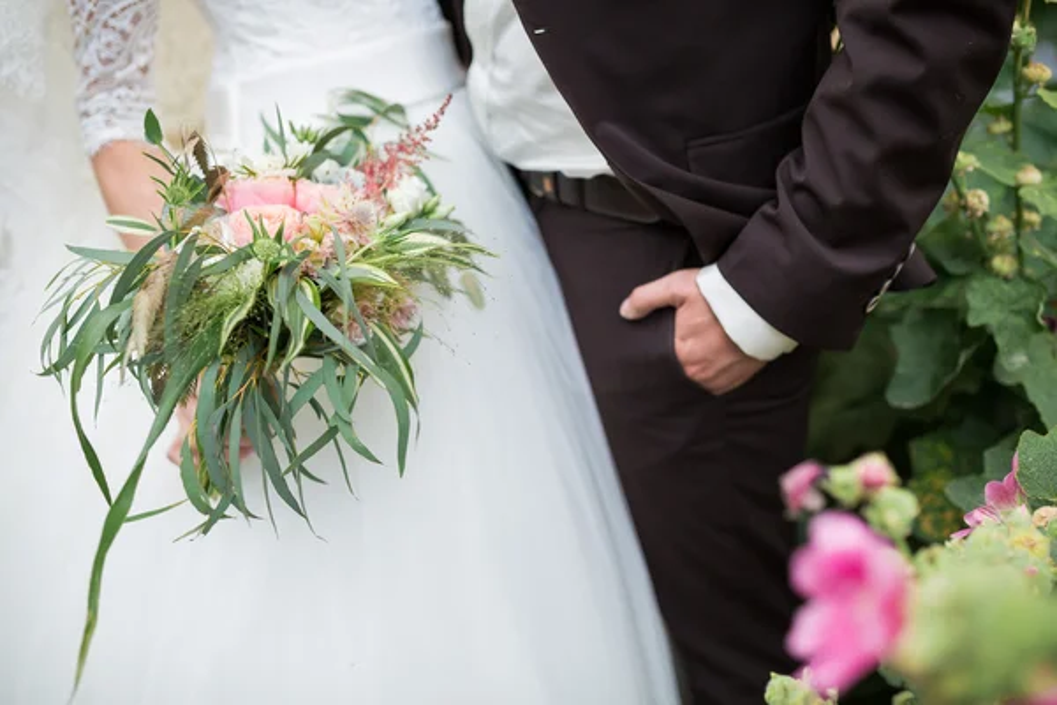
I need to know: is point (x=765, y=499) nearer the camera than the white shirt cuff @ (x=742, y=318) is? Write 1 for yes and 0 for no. 0
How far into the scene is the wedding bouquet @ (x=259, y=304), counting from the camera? It's 103.5 cm away.
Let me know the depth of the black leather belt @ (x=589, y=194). Estimated at 128.1 cm.
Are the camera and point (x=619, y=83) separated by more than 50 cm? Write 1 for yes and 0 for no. 1
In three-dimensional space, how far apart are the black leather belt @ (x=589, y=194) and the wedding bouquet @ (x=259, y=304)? Straight line: 36.1 cm.
